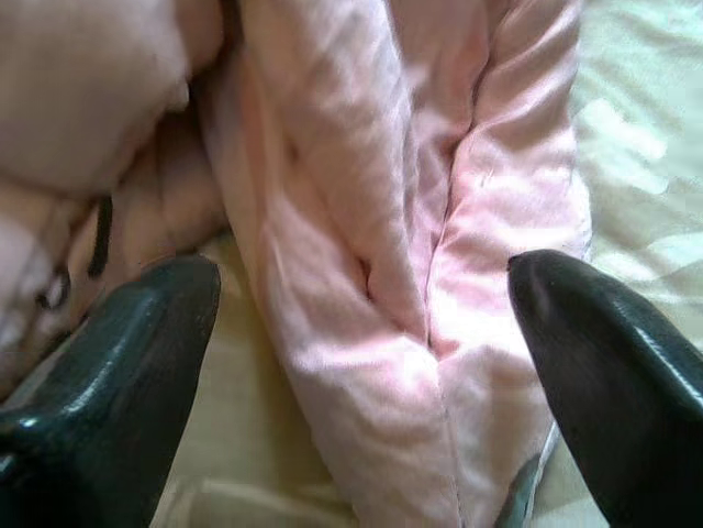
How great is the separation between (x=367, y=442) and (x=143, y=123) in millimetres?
90

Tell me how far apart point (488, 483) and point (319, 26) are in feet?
0.346

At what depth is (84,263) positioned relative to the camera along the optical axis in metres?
0.110

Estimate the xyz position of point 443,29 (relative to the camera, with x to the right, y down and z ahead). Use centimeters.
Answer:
(2.8, -6.7, 12.9)

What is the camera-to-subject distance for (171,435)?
0.075 m

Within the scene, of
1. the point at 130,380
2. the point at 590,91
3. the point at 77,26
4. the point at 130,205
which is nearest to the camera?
the point at 130,380

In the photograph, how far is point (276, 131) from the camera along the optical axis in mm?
104

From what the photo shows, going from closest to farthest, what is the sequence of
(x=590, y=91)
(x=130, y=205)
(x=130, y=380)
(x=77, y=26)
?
(x=130, y=380) → (x=77, y=26) → (x=130, y=205) → (x=590, y=91)

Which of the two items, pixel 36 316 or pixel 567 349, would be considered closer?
pixel 567 349

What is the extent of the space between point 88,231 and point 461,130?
0.356 ft

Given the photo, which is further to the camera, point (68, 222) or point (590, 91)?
point (590, 91)

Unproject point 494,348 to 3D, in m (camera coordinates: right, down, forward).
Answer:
(0.035, 0.022, 0.106)

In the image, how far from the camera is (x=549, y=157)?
0.137 meters

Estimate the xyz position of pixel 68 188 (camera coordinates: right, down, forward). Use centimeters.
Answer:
(-6.8, -1.7, 10.6)

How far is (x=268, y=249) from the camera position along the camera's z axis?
0.106 metres

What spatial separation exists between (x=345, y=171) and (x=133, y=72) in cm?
5.1

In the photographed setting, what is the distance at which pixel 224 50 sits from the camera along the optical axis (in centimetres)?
10.9

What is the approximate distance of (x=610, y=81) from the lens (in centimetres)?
16.0

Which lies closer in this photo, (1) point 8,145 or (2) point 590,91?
(1) point 8,145

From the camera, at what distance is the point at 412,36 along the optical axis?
0.420 feet

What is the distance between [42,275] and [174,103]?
0.051 m

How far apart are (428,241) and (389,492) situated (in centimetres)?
6.1

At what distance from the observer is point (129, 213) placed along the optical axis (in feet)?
0.375
